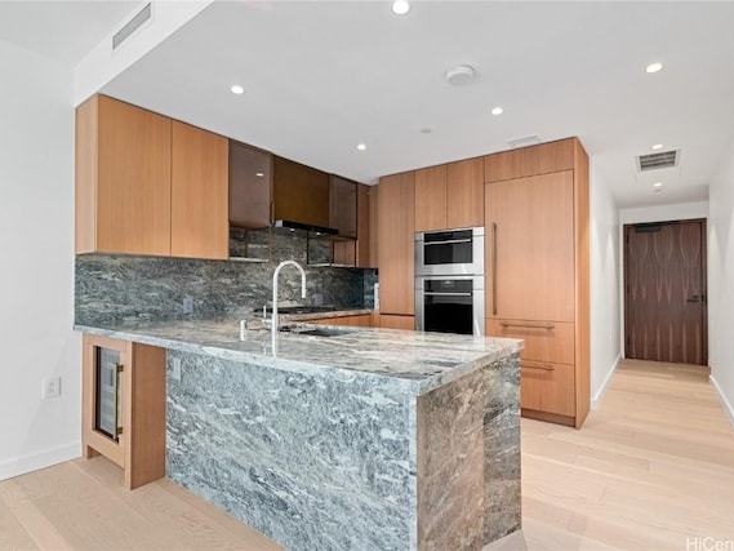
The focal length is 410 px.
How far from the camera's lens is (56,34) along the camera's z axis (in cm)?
244

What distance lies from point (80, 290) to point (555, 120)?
3.50 meters

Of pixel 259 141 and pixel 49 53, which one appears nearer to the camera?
pixel 49 53

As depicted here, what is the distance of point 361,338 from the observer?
2043 mm

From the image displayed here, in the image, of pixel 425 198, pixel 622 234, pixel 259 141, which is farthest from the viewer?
pixel 622 234

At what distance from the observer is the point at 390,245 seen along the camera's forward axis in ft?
14.3

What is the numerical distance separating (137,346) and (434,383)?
182 cm

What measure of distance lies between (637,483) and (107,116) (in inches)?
154

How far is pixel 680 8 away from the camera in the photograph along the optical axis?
1.71 m

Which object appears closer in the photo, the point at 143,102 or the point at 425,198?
the point at 143,102

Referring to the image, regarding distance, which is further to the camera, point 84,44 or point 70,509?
point 84,44

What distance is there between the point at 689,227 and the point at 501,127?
4.56 meters

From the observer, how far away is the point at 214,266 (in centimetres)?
362

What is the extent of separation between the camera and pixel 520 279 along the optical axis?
3472mm

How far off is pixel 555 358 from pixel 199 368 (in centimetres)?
268

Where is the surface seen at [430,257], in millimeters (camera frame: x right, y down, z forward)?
(635, -180, 4045)

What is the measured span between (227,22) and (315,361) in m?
1.56

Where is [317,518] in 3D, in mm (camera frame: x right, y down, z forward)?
(-195, 974, 1645)

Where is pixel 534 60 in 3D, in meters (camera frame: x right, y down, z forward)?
(0.88, -1.13, 2.11)

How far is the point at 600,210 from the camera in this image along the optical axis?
4.30 metres

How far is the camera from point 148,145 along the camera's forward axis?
9.24ft

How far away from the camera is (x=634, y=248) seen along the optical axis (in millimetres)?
6129

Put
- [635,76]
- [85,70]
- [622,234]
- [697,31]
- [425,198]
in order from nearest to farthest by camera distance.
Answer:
[697,31] < [635,76] < [85,70] < [425,198] < [622,234]
